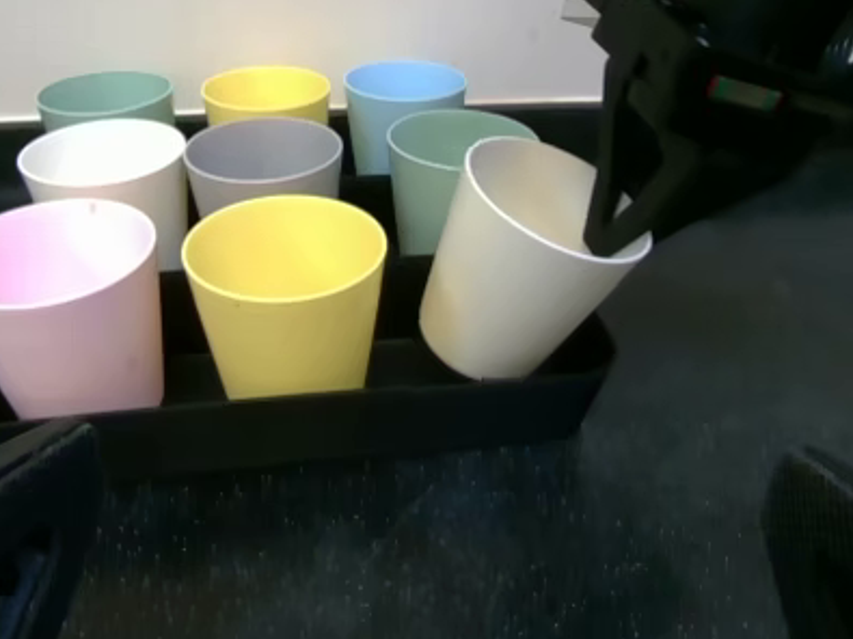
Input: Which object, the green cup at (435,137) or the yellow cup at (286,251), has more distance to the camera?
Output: green cup
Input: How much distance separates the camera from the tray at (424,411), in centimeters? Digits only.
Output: 27.6
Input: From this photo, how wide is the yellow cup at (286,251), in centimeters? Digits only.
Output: 6.4
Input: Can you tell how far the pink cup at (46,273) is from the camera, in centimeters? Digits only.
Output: 27.9
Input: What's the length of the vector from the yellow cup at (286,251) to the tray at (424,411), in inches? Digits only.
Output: 3.5
